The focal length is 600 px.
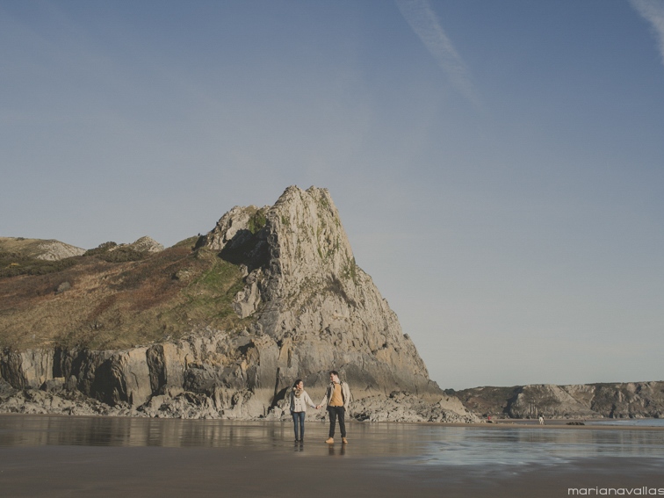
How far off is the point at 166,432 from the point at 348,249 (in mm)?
50760

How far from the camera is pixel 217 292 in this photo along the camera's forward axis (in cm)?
6129

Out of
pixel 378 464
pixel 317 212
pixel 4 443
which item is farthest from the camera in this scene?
pixel 317 212

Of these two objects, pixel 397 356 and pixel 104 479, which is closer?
pixel 104 479

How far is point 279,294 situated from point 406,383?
48.3 ft

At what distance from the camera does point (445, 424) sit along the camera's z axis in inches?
1698

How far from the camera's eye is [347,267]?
2703 inches

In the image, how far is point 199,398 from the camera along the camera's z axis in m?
44.5

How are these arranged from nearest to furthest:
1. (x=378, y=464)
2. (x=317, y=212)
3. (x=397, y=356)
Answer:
(x=378, y=464) → (x=397, y=356) → (x=317, y=212)

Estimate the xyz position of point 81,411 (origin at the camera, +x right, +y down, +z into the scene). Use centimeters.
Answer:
(-1856, 1203, 4435)

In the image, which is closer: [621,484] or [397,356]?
[621,484]

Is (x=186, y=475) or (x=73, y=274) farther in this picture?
(x=73, y=274)

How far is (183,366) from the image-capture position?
155 feet

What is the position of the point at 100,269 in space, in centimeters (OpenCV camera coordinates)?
(-2825, 247, 7320)

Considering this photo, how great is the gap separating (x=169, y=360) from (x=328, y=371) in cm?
1261

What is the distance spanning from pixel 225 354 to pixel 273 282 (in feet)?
39.0

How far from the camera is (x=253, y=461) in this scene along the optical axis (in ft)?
36.6

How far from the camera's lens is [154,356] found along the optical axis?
47.4 metres

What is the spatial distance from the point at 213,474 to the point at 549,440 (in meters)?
17.4

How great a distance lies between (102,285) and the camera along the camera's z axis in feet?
214

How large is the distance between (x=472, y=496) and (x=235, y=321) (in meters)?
49.9

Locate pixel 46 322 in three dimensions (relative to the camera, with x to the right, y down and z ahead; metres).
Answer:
(-26.66, 6.91, 56.03)

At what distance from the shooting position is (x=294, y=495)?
7.24 m
